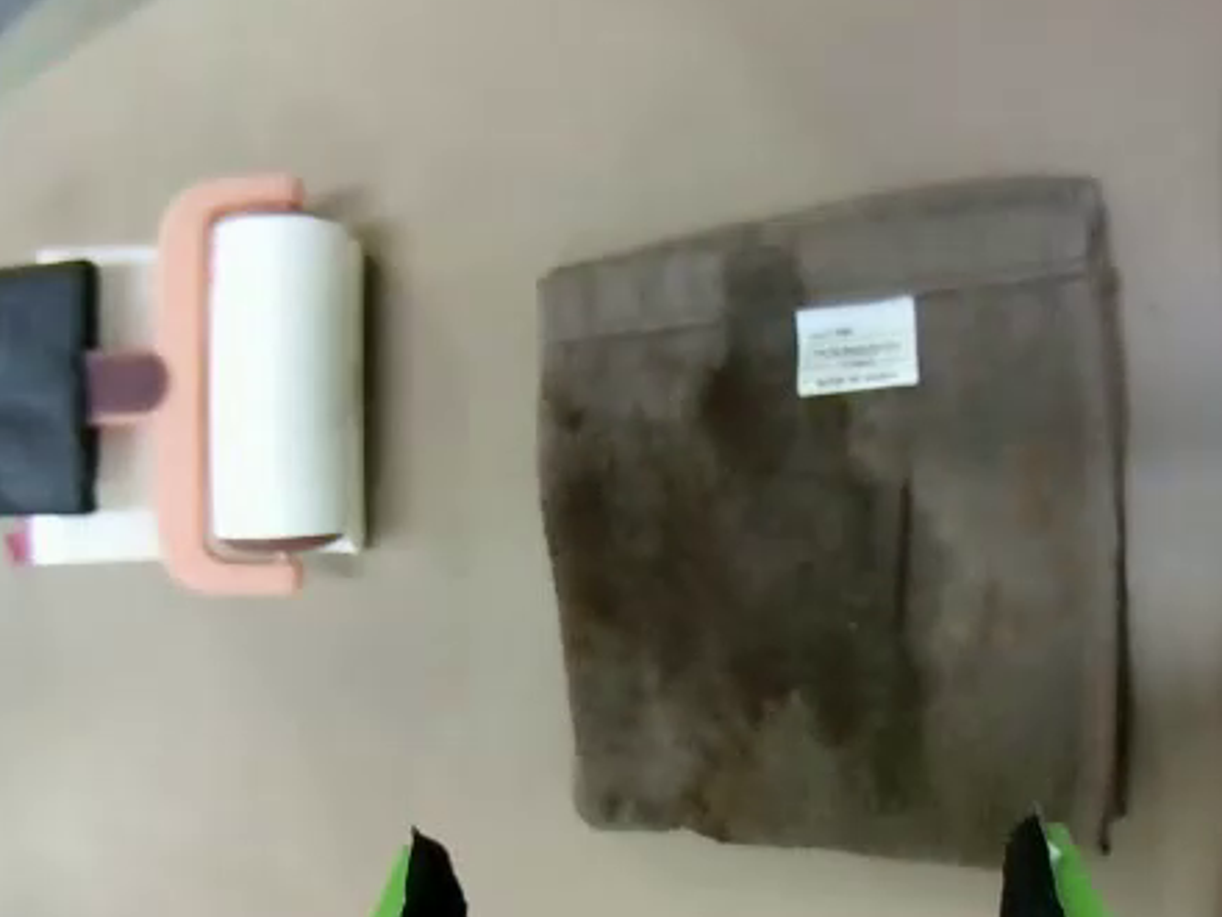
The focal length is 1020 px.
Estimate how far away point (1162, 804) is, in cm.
23.1
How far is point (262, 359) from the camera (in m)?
0.288
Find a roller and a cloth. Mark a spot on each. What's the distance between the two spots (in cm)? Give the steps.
Roller: pixel (281, 379), depth ≈ 29.1 cm
Cloth: pixel (831, 537), depth ≈ 25.4 cm
Gap across the image ≈ 16.8 cm
Depth gap = 29.1 - 25.4 = 3.7 cm
Total distance = sqrt(gap across the image^2 + depth gap^2) = sqrt(16.8^2 + 3.7^2) = 17.2 cm
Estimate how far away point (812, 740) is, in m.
0.259
